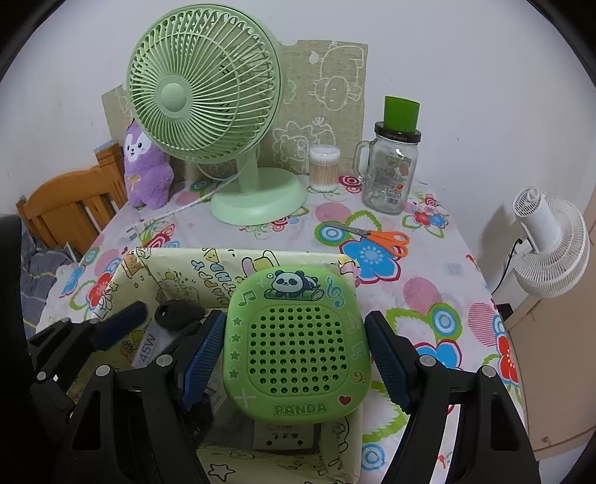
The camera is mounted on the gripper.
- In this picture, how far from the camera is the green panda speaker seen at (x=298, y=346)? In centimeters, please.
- Approximately 10.6 cm
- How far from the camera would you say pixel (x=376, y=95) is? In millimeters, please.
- Approximately 337 mm
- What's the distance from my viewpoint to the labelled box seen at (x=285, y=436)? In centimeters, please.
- Approximately 13.2 cm
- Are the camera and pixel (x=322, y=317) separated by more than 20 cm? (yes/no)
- No
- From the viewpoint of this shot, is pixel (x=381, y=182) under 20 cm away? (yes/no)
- No
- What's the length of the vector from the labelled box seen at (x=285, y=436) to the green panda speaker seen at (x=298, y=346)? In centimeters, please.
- Approximately 9.5 cm
